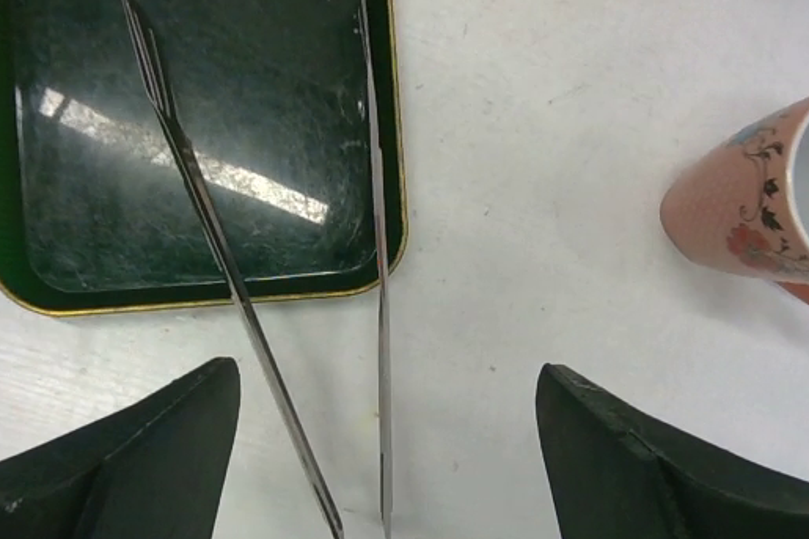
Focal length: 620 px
Query: If the dark green tray at (x=250, y=3) were knocked straight sideways toward the farther of the photo's left and right edges, which edge would it head for, right or left?
Result: right
Query: If you faced the camera, which of your ears, right or left, would be farther from the dark green tray at (x=250, y=3)?
Result: left
